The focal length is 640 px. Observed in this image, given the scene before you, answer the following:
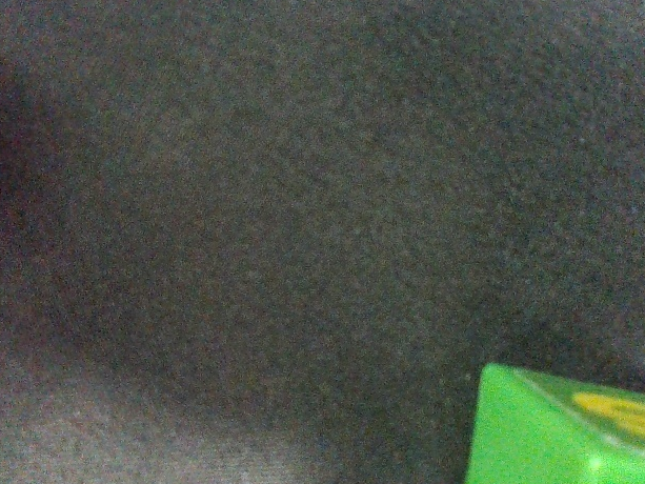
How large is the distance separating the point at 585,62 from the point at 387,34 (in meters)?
0.028

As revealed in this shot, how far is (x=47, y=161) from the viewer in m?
0.092

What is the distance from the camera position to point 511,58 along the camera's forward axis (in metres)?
0.090

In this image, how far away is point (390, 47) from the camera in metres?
0.090

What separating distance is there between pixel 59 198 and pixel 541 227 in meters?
0.068

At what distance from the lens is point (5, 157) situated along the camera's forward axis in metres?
0.092

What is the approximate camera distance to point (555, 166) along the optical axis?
0.089 metres

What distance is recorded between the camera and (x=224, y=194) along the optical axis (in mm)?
91

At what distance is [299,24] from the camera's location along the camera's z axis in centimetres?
9.1

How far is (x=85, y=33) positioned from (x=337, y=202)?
43 millimetres

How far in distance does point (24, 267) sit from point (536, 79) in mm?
77

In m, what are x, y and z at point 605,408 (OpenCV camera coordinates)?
(0.032, 0.019, 0.073)

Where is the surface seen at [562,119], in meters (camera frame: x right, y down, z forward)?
(0.033, -0.017, 0.089)

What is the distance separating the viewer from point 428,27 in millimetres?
90

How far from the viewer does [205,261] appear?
0.299 feet

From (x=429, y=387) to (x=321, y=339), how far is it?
1.7 cm

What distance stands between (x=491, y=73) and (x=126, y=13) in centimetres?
5.2

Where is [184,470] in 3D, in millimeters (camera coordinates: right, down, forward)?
(-20, 32, 92)
